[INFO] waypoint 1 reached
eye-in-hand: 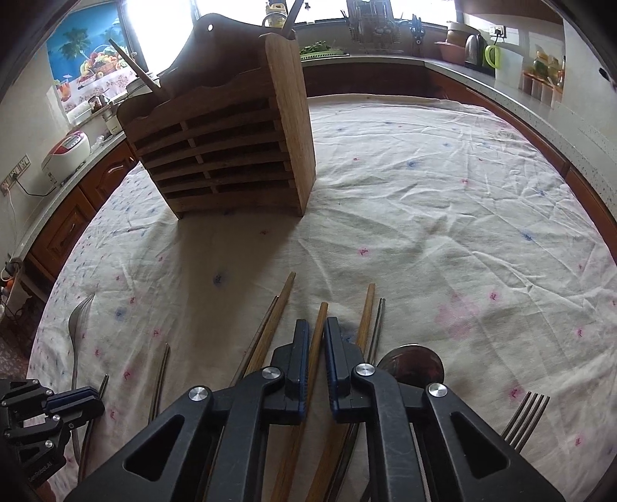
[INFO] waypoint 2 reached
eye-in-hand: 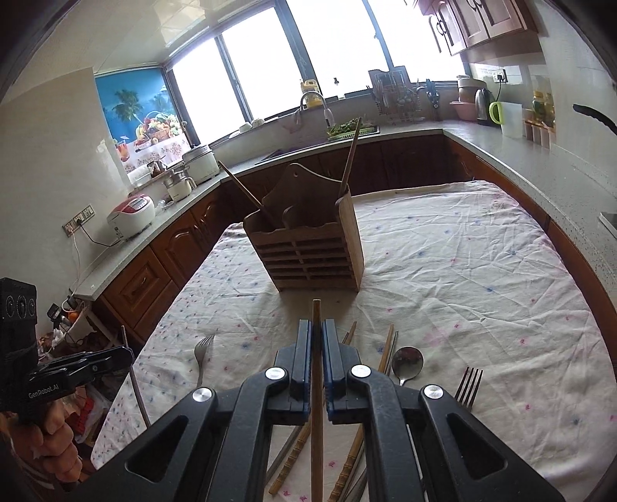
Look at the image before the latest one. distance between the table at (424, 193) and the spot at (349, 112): 23.6 cm.
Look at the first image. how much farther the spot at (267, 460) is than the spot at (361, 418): 2.2 cm.
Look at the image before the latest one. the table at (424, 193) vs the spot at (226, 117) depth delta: 5.7 cm.
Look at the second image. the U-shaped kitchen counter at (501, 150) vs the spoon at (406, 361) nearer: The spoon.
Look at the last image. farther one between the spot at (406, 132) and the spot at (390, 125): The spot at (390, 125).
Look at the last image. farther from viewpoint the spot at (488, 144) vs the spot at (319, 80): The spot at (319, 80).
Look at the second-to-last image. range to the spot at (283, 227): 18.0 cm.
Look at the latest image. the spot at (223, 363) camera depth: 30.5 cm.
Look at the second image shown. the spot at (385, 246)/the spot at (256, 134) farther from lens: The spot at (256, 134).
